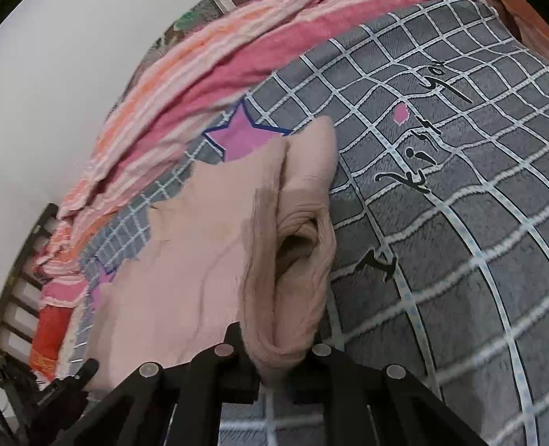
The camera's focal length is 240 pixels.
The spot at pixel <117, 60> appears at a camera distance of 419 millimetres.
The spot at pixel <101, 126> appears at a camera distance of 557 millimetres.
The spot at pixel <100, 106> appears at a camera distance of 508 millimetres.
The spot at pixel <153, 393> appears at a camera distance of 51 millimetres.
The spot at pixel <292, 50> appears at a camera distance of 248 millimetres.
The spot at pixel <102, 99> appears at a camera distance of 494 millimetres.
